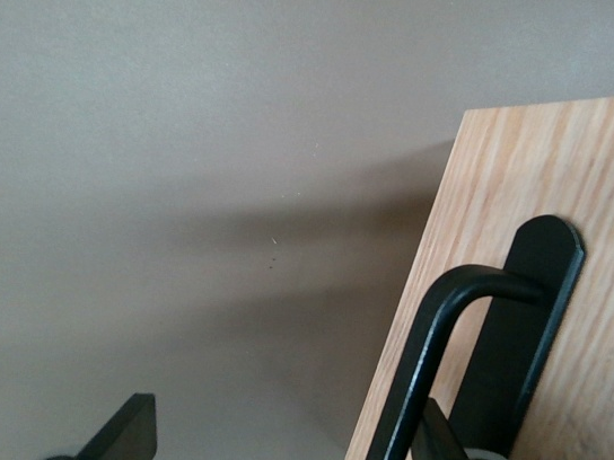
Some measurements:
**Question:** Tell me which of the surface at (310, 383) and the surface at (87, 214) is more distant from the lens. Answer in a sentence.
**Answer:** The surface at (310, 383) lies farther out.

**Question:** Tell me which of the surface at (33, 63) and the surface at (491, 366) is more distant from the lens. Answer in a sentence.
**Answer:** The surface at (33, 63) lies farther out.

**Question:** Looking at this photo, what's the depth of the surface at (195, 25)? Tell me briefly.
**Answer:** About 33.1 cm.

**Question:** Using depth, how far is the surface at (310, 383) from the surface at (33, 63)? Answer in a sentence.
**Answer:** It comes to 34.4 cm.

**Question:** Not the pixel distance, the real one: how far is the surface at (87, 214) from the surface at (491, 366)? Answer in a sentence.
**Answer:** I'd say 31.0 cm.

